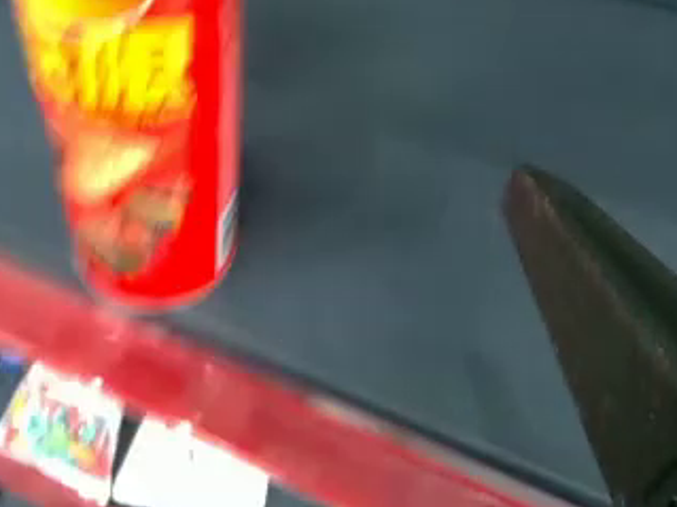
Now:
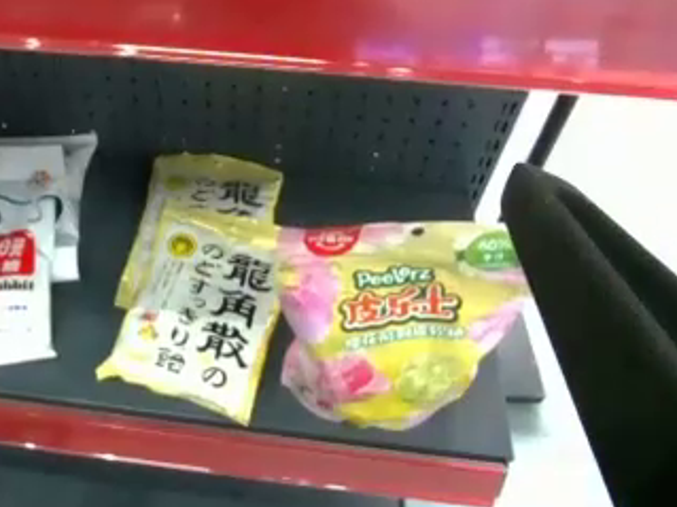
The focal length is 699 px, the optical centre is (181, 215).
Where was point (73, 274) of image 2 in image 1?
hidden
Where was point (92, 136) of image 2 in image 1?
hidden
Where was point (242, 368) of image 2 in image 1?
out of view
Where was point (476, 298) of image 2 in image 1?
out of view
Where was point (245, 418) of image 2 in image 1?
out of view
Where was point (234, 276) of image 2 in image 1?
hidden
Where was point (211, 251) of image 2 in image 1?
hidden
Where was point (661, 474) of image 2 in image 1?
on the gripper
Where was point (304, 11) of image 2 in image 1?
out of view
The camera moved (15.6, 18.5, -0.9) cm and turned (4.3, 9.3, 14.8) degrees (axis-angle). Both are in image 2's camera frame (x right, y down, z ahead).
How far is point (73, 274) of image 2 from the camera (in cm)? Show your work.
In image 1: hidden, so can't triangulate
Depth by eye ≈ 64.2 cm
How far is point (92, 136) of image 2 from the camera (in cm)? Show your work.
In image 1: hidden, so can't triangulate
Depth by eye ≈ 74.6 cm
